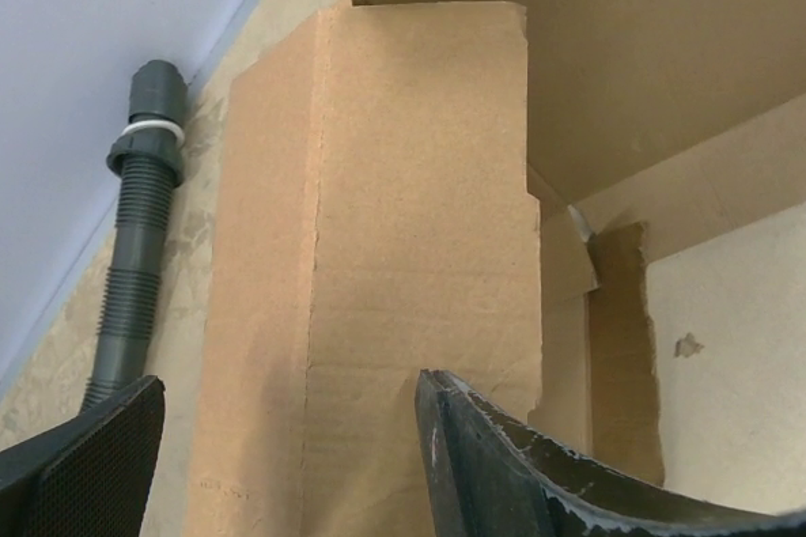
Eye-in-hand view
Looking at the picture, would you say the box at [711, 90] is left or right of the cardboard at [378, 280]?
right
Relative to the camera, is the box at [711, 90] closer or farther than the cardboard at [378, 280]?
farther
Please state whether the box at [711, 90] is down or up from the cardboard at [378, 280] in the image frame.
up
